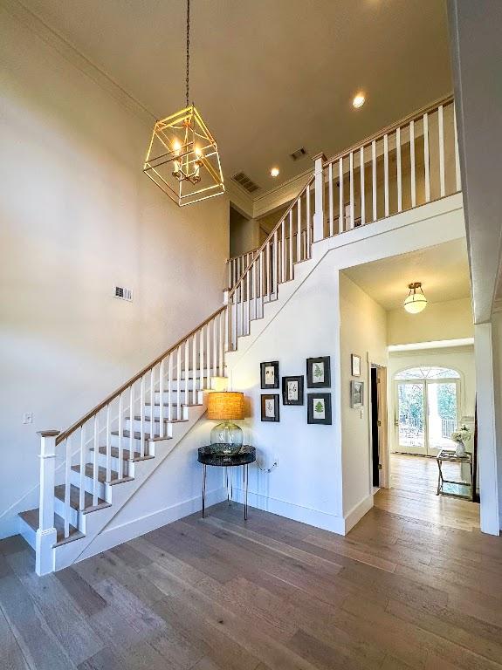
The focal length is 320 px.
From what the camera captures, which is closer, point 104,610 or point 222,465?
point 104,610

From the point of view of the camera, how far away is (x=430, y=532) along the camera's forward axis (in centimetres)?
362

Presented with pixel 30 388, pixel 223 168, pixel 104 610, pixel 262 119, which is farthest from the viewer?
pixel 223 168

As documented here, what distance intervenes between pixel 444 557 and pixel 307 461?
5.03 feet

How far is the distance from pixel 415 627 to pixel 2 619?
287 cm

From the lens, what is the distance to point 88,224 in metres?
4.41

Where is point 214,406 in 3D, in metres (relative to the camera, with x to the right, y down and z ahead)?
(-0.46, 0.89, 4.01)

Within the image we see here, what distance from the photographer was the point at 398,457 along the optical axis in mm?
7676

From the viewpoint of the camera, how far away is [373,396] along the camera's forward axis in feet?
18.0

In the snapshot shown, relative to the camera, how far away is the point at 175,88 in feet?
16.6

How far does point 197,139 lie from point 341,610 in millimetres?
7027

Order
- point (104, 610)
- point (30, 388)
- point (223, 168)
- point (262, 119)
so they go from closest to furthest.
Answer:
point (104, 610)
point (30, 388)
point (262, 119)
point (223, 168)

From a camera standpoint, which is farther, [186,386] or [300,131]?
[300,131]

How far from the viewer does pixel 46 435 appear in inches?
113

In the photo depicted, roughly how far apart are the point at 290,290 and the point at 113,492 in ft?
10.0

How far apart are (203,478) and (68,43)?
6.06 meters

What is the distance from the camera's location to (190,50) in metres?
4.49

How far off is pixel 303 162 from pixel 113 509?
22.5ft

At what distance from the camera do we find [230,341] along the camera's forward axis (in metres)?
5.30

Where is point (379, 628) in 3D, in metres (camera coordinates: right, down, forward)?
(0.87, 2.00, 2.19)

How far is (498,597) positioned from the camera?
251 centimetres

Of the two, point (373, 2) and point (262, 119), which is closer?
point (373, 2)

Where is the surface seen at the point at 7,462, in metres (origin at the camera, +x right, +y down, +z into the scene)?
(-2.63, 1.38, 3.48)
